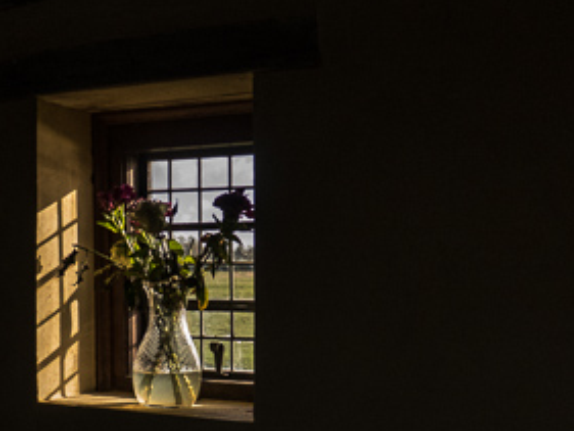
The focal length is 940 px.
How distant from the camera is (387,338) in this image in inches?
93.5

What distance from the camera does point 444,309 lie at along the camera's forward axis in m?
2.32

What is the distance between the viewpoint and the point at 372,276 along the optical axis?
2.40 meters

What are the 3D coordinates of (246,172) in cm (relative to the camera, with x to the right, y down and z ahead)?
(-13, -14, 307)

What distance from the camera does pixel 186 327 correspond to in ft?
9.42

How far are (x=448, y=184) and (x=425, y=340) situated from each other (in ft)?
1.24

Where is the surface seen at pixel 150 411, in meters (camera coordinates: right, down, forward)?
(-0.39, 0.56, 2.64)

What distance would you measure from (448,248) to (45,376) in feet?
4.29

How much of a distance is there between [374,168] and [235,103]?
737 millimetres

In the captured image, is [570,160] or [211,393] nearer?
[570,160]

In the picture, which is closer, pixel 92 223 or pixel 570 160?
pixel 570 160

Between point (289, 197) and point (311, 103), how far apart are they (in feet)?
0.81

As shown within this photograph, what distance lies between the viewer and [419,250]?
2.36m

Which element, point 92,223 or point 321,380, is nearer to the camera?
point 321,380

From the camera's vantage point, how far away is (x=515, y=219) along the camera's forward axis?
7.46ft

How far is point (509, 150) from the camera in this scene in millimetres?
2291

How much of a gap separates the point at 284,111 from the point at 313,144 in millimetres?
121

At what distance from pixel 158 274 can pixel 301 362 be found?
593 mm

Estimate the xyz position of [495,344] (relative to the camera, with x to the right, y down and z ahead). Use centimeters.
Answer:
(49, 30, 227)

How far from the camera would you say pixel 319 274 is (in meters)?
2.46

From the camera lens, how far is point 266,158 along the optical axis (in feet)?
8.32
